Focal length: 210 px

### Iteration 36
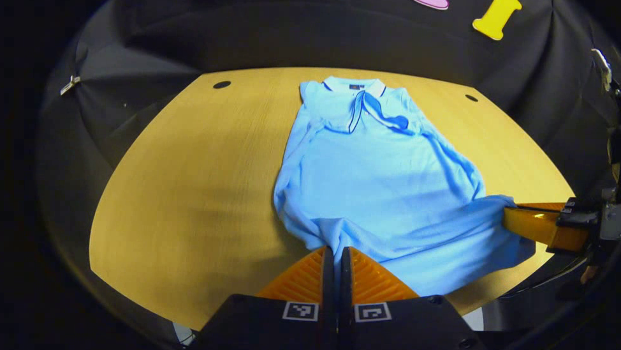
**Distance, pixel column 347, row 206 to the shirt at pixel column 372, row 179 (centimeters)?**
about 6 cm

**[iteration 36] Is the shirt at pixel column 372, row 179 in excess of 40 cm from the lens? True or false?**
false


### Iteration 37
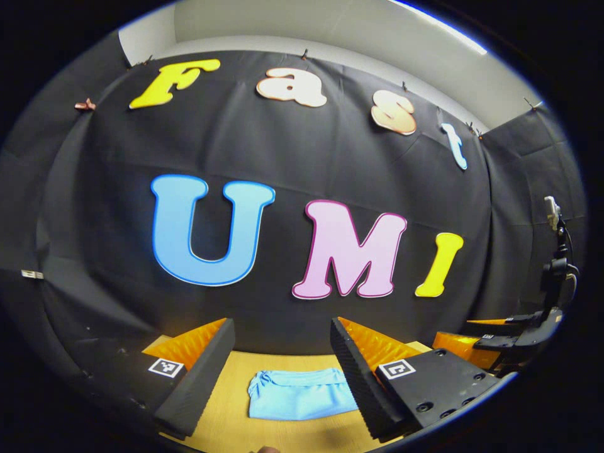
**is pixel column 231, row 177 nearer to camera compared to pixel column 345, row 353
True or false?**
false

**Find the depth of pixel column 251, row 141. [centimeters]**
about 51 cm

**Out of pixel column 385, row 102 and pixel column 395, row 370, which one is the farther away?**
pixel column 385, row 102

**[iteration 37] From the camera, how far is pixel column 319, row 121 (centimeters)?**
about 57 cm

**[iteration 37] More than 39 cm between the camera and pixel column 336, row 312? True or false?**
true

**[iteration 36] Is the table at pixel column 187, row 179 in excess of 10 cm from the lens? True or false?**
true

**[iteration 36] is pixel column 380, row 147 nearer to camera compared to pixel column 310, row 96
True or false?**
true

